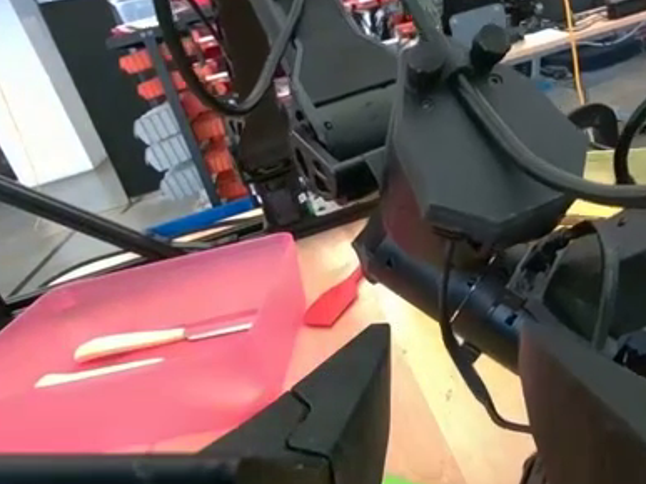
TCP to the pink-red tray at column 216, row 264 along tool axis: 37.1 centimeters
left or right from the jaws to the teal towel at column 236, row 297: no teal towel in this image
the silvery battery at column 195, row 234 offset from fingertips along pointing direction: silvery battery not found
